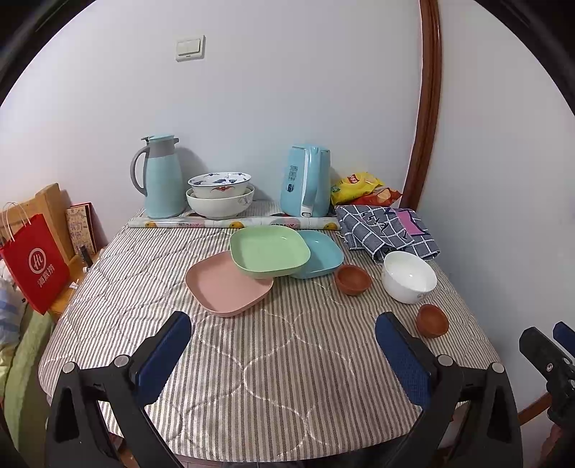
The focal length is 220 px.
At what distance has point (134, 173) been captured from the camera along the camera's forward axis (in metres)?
0.477

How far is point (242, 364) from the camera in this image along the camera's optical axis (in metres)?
0.277

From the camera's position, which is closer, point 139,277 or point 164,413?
point 164,413

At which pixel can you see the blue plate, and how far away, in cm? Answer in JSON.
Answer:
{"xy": [316, 253], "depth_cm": 49.3}

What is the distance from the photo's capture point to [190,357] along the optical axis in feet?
0.897

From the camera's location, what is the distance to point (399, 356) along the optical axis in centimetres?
8.0

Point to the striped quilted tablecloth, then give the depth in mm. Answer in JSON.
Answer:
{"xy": [273, 363], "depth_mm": 283}

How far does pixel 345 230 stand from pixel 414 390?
0.500 metres

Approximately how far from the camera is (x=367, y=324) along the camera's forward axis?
0.348 meters

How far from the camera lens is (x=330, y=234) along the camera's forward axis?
576mm

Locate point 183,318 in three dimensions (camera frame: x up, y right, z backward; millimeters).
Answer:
(-33, -49, -97)

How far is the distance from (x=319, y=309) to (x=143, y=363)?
0.331 meters

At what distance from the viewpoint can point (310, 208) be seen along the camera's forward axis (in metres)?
0.589

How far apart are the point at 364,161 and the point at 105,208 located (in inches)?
39.59

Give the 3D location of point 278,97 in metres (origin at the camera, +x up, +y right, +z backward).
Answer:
(0.463, -0.017, -0.550)

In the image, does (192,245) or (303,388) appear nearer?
(303,388)

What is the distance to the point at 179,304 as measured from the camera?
0.350m

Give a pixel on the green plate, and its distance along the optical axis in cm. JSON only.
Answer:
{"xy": [269, 252], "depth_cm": 43.6}

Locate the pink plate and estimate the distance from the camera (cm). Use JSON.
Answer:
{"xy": [225, 284], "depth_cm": 39.5}

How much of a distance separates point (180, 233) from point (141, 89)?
51.8cm

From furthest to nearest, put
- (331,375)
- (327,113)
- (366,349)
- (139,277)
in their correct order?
(327,113) > (139,277) > (366,349) > (331,375)
